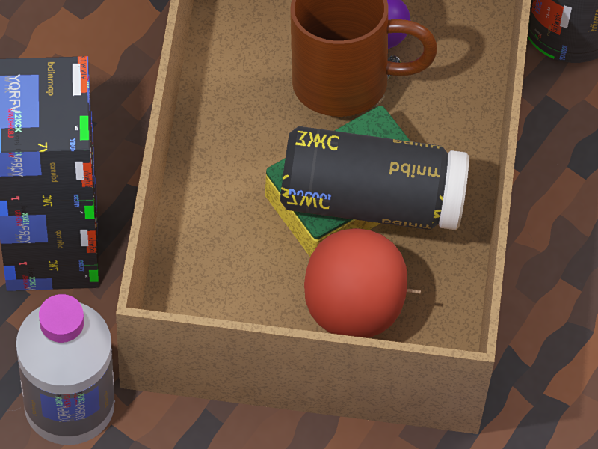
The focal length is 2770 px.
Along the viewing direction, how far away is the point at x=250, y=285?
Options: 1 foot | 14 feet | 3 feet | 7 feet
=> 7 feet
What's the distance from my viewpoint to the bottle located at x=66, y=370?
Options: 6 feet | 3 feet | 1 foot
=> 6 feet
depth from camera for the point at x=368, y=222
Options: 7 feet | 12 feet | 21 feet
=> 7 feet
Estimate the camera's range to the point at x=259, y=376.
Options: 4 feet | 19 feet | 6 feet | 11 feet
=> 6 feet
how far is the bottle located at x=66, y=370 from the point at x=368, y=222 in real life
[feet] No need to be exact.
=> 1 foot
